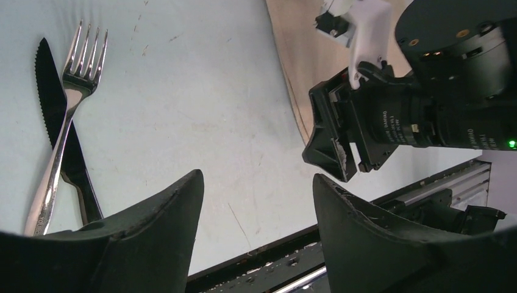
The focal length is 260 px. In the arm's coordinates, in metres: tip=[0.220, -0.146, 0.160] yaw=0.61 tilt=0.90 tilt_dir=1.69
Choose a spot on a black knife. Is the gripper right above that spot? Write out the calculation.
Black knife: at (57, 116)
Going straight down, the gripper lands at: (186, 149)
Error right in the picture ~ -0.109 m
Error up in the picture ~ 0.036 m
Picture right, in the arm's axes = (cos(yaw), sin(yaw)) = (cos(0.61), sin(0.61)) = (0.820, 0.573)
Picture up, in the arm's axes = (-sin(yaw), cos(yaw)) = (-0.573, 0.820)
Move = error right * picture right + error up * picture up = -0.109 * (0.820, 0.573) + 0.036 * (-0.573, 0.820) = (-0.110, -0.033) m
Target = tip + move = (0.220, -0.146) + (-0.110, -0.033) = (0.110, -0.179) m
Length of the move = sqrt((-0.110)**2 + (-0.033)**2) = 0.115 m
Lined up (within 0.02 m)? 0.115 >= 0.02, so no
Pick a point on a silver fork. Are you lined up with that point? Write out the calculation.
Silver fork: at (69, 98)
Going straight down, the gripper lands at: (186, 149)
Error right in the picture ~ -0.099 m
Error up in the picture ~ 0.052 m
Picture right, in the arm's axes = (cos(yaw), sin(yaw)) = (cos(0.61), sin(0.61)) = (0.820, 0.573)
Picture up, in the arm's axes = (-sin(yaw), cos(yaw)) = (-0.573, 0.820)
Move = error right * picture right + error up * picture up = -0.099 * (0.820, 0.573) + 0.052 * (-0.573, 0.820) = (-0.111, -0.014) m
Target = tip + move = (0.220, -0.146) + (-0.111, -0.014) = (0.109, -0.160) m
Length of the move = sqrt((-0.111)**2 + (-0.014)**2) = 0.112 m
Lined up (within 0.02 m)? 0.112 >= 0.02, so no
